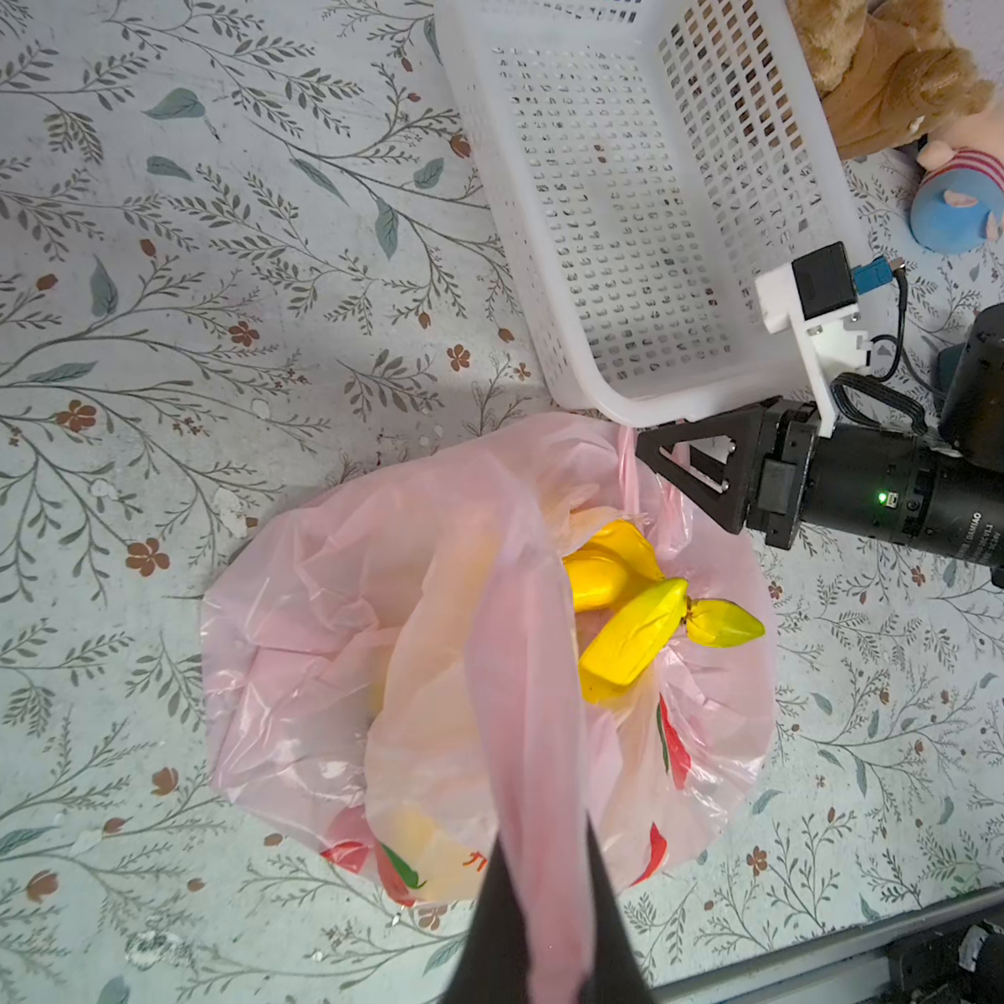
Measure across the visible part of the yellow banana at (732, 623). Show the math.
True size ≈ 4.0 cm
Edges: (686, 623), (760, 623)
Size in the image = 760 − 686 = 74 px
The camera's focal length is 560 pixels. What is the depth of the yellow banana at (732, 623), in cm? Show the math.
Distance from the camera = focal length × true size / size in the image = 560 × 4.0 / 74 = 30.3 cm
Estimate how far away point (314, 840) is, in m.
0.29
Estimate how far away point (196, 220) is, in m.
0.32
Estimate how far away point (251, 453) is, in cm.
31.5
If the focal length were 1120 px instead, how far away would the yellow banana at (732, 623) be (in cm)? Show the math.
Distance from the camera = focal length × true size / size in the image = 1120 × 4.0 / 74 = 60.5 cm
